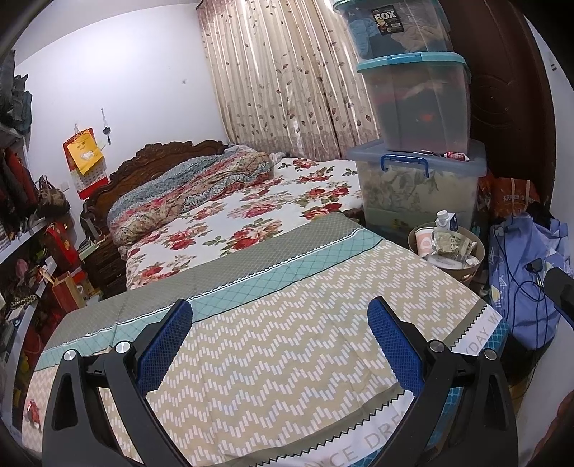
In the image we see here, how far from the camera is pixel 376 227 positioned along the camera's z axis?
75.6 cm

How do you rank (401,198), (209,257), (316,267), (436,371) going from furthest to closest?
(209,257) > (401,198) > (316,267) > (436,371)

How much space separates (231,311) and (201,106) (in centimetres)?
251.9

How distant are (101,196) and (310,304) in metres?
2.292

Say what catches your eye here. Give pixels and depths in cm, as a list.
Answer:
- patterned sheet (287, 341): 31.8 cm

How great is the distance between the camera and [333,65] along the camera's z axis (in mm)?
1046

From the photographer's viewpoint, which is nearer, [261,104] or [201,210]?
[201,210]

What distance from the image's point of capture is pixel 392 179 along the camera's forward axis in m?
0.596

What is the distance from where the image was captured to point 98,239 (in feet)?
5.015

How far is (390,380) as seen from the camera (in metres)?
0.216

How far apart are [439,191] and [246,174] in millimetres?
1360

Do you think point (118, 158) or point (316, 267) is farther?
point (118, 158)

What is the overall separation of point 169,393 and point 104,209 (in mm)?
2176

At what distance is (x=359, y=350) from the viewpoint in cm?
27.2

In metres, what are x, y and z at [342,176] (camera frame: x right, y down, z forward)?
(0.356, -0.386, 1.226)

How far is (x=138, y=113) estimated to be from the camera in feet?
5.431

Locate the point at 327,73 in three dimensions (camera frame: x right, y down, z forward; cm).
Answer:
(30.0, -110.5, 111.1)

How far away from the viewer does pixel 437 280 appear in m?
0.334
